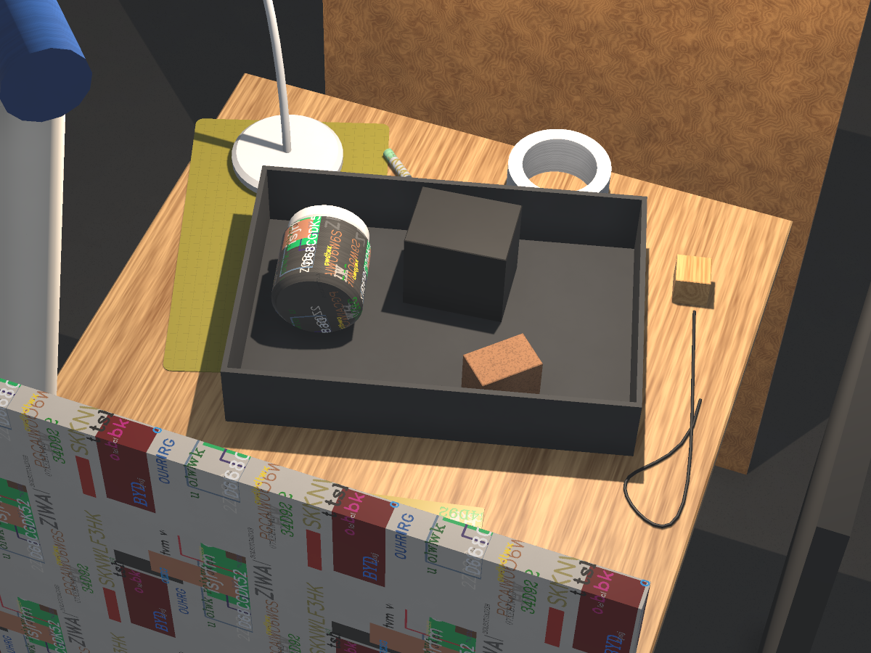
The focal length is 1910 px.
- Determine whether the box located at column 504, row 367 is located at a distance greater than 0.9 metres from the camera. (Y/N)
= Y
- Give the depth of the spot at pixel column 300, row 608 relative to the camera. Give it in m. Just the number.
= 1.26
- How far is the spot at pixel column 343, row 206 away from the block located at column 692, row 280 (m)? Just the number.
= 0.35
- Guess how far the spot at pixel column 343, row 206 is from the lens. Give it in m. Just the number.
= 1.92
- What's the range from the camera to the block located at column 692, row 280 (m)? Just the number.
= 1.86
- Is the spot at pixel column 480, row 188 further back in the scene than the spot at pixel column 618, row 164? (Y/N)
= N
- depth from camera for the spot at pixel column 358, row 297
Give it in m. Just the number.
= 1.80
